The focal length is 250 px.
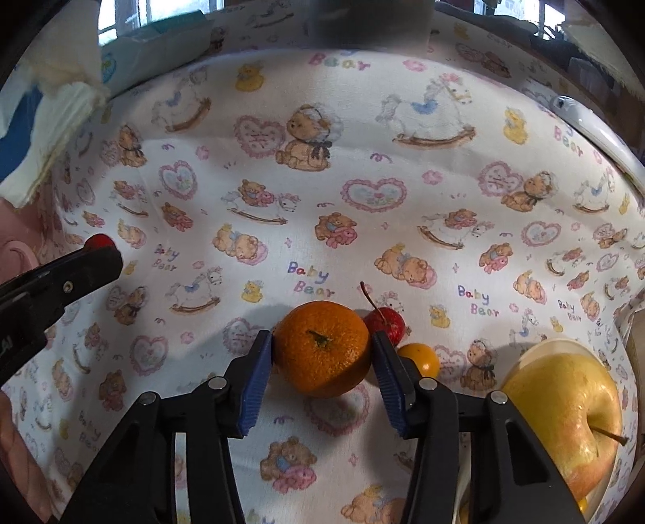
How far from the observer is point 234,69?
3.49 inches

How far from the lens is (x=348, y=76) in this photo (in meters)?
0.085

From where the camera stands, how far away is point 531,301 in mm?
164

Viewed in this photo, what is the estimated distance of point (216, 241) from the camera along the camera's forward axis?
0.192m

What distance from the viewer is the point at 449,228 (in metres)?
0.152

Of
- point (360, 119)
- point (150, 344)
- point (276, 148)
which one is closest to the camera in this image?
point (360, 119)

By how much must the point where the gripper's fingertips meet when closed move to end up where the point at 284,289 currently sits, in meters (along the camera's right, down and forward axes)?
(-0.027, -0.024, 0.043)

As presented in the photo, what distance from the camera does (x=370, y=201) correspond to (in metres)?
0.140

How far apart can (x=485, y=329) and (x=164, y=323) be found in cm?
23.5

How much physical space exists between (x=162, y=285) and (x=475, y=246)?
0.811 feet

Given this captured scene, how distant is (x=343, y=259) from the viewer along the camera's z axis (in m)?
0.184

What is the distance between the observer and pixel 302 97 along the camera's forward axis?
94mm

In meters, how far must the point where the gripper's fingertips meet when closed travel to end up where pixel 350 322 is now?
0.024

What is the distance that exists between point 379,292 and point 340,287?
0.028m

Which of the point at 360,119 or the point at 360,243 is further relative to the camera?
the point at 360,243

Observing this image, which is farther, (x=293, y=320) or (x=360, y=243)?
(x=360, y=243)

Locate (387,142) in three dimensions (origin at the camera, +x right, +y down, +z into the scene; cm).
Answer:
(3.1, -6.2, 10.4)

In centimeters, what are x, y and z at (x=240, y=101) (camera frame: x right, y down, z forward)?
(-4.1, -8.5, 9.8)

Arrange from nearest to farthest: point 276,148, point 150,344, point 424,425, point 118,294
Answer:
point 424,425, point 276,148, point 150,344, point 118,294

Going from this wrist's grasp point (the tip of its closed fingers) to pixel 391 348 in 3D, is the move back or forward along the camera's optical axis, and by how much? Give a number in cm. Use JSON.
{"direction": "back", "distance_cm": 3.0}

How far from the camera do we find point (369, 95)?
88mm

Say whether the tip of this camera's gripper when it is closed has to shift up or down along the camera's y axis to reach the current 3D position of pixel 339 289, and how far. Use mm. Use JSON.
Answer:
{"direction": "up", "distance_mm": 24}

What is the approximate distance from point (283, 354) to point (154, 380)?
100 mm

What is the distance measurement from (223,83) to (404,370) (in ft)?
0.513

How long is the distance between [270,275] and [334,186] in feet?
0.272

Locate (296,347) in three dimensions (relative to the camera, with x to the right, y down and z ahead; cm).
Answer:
(-1.2, 3.4, 10.6)

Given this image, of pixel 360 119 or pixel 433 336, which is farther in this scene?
pixel 433 336
